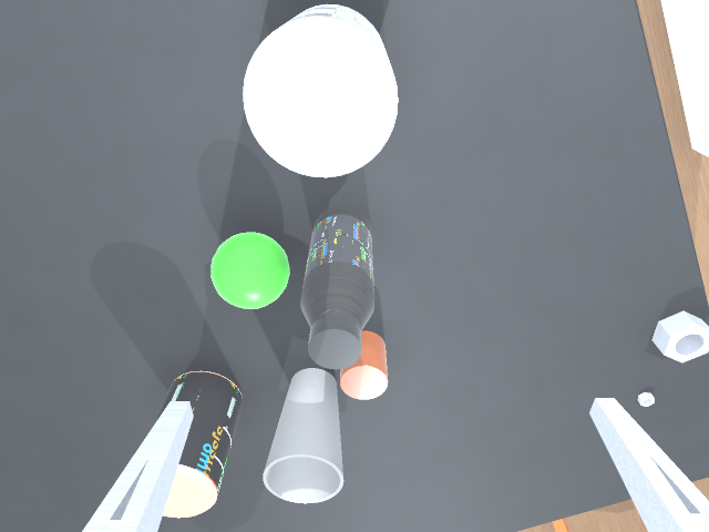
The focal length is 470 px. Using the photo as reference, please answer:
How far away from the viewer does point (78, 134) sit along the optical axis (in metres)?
0.338

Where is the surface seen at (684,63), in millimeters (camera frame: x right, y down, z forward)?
(637, -391, 901)

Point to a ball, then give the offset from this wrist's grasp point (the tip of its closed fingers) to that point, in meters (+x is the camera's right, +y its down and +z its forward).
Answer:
(249, 270), offset (-0.084, -0.028, 0.229)

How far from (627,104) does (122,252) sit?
40.3 cm

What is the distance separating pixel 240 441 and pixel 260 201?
296mm

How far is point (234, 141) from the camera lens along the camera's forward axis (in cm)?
34.0

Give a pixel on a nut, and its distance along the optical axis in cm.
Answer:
(678, 329), 40.8 cm

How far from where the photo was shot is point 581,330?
1.417ft

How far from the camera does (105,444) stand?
52.5 centimetres

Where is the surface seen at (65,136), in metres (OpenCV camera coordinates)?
(-0.210, -0.094, 0.339)

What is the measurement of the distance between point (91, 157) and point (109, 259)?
3.53 inches

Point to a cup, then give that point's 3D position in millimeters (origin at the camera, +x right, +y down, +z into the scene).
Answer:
(307, 438), at (-38, 140, 380)

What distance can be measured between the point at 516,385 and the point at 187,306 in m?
0.329

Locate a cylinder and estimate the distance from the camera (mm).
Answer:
(367, 369), 397 mm

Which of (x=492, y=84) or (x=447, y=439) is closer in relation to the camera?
(x=492, y=84)

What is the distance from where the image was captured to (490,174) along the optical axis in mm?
352

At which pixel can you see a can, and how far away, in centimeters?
(321, 92), 21.6 centimeters

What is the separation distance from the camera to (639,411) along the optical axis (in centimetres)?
48.9

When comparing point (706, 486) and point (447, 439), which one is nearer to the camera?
point (447, 439)

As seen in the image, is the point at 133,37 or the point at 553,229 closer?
the point at 133,37

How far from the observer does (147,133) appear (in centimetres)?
33.7

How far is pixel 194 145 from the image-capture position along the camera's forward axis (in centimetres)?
34.2

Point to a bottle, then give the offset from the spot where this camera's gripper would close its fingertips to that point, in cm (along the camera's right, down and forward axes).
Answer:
(338,286), offset (-1.8, -2.0, 17.4)
